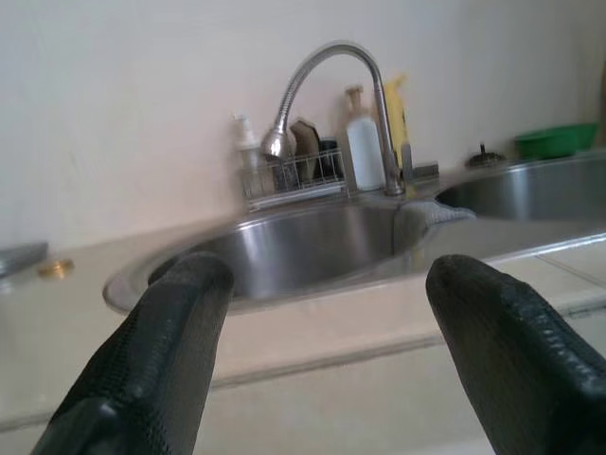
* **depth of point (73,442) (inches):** 2.0
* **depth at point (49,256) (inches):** 29.3
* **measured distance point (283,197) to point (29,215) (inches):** 20.5
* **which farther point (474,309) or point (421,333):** point (421,333)
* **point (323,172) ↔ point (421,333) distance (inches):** 19.8
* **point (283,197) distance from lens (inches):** 27.3
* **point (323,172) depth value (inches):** 27.5
